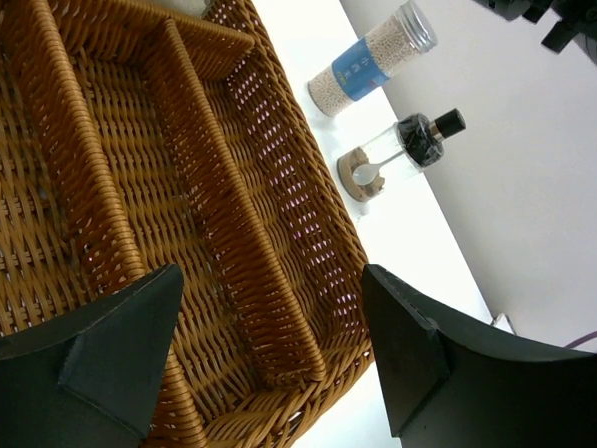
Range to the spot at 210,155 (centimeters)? 25.1
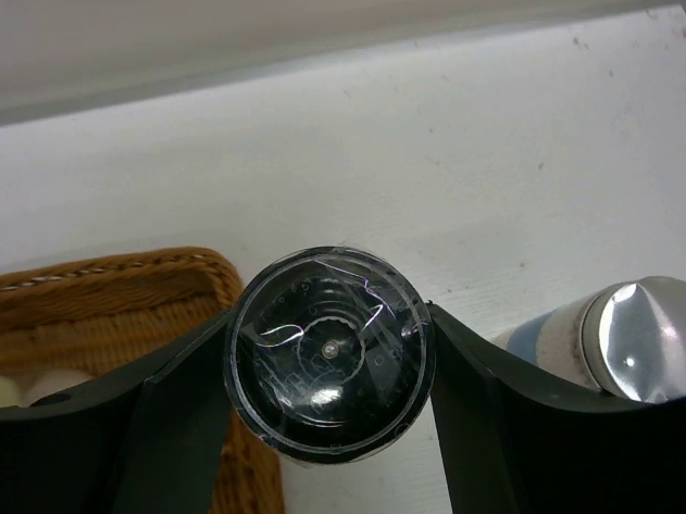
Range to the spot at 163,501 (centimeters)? 8.4
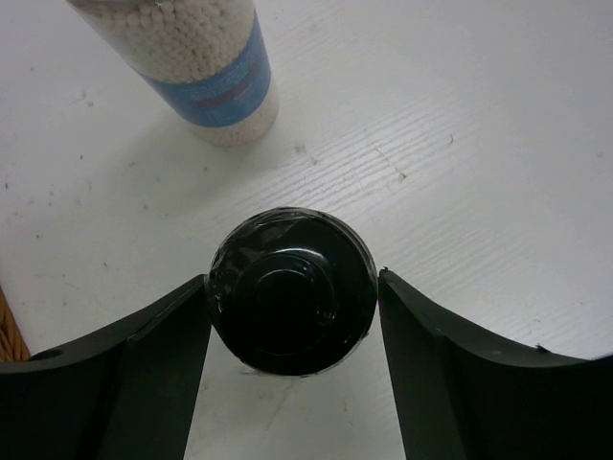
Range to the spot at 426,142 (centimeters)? 23.5
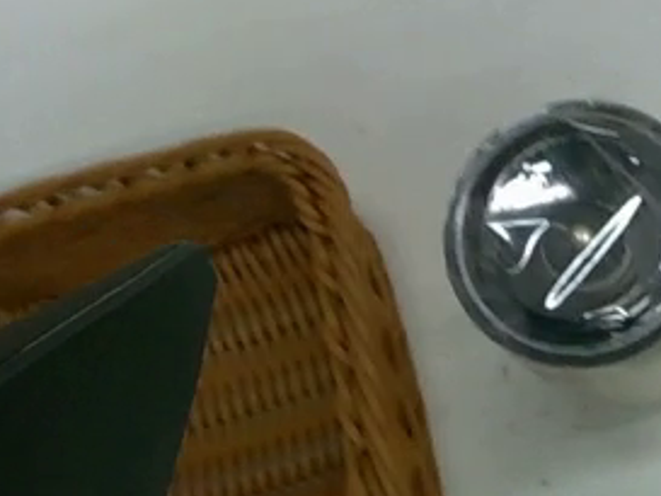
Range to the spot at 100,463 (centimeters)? 12.0
